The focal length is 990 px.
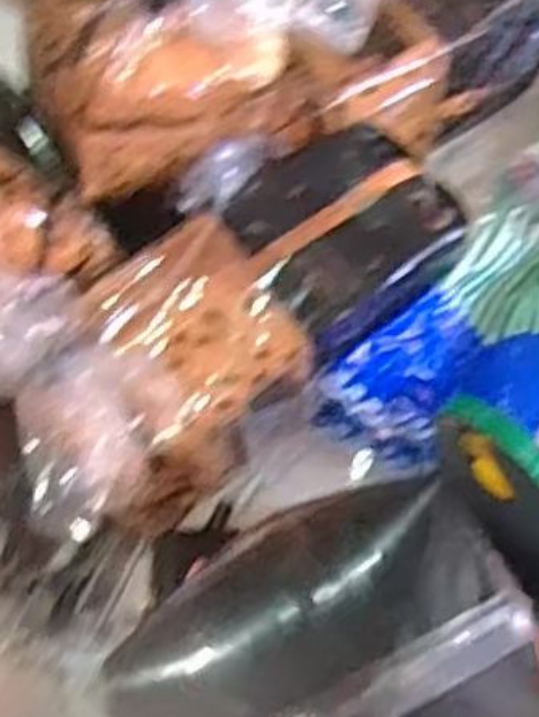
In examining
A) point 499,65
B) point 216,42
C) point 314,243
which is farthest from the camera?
point 499,65

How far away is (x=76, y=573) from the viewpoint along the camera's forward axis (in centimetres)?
60.5

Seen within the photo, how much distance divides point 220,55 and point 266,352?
15.9 centimetres

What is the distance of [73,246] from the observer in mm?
558

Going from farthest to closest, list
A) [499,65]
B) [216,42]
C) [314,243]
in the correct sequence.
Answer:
[499,65]
[314,243]
[216,42]

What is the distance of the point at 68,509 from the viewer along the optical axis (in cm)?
49.3

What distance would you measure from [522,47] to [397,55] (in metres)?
0.108

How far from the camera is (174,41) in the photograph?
0.501 meters

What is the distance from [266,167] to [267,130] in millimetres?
34

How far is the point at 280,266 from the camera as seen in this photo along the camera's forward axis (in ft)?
1.848

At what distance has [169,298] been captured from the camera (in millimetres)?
557

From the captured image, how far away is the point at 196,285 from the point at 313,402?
106 millimetres

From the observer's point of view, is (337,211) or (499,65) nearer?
(337,211)

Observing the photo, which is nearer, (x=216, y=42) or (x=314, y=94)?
(x=216, y=42)

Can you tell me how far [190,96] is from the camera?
514mm

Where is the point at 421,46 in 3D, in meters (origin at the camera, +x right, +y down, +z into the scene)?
(0.099, -0.205, 0.626)

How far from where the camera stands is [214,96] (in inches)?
20.50

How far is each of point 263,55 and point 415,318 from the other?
18.4 cm

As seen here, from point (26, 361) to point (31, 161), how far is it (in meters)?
0.152

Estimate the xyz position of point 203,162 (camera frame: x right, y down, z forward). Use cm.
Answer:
(-3.9, -11.5, 58.0)

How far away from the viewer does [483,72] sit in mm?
663

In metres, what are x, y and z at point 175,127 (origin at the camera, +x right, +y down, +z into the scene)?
(-0.050, -0.124, 0.527)

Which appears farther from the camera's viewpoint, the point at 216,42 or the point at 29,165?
the point at 29,165
